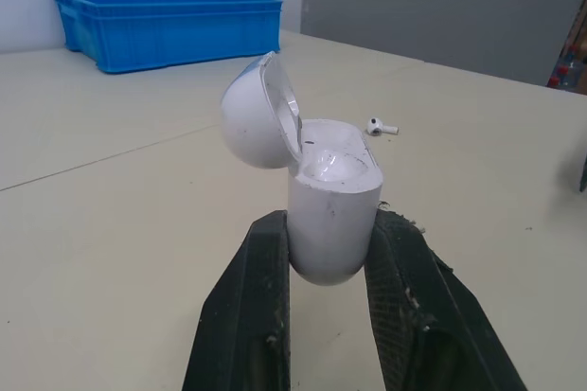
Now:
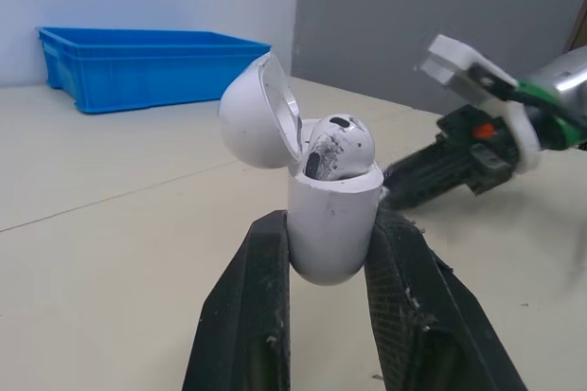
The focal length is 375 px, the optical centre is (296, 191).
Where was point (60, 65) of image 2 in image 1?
[78, 26]
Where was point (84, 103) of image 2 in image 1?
[106, 63]
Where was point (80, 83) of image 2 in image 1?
[101, 44]
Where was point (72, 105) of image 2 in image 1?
[93, 66]
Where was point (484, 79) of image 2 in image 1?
moved
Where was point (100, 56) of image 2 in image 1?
[118, 16]
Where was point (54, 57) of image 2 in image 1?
[72, 18]
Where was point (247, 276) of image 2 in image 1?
on the gripper
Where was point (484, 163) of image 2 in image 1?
moved
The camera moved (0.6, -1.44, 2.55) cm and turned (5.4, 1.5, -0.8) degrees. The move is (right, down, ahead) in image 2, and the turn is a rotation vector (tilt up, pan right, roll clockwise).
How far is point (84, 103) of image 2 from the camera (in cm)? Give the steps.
Match in image 1: (106, 63)
Lens distortion: small
Without the rotation = (106, 63) rotated by (-5.4, -1.5, 0.8) degrees = (100, 97)
Parallax in x = 100 - 84 = 16 px
Pixels from centre = 100 - 296 = -196 px
Depth = (focal length * move right - pixels from centre * move ahead) / parallax = (375 * 0.6 - (-196) * 2.55) / 16 = (225 - (-499.8)) / 16 = 724.8 / 16 = 45.3 cm
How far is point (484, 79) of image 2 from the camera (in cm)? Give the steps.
Match in image 1: it moved, so can't triangulate
Depth by eye: about 21.9 cm
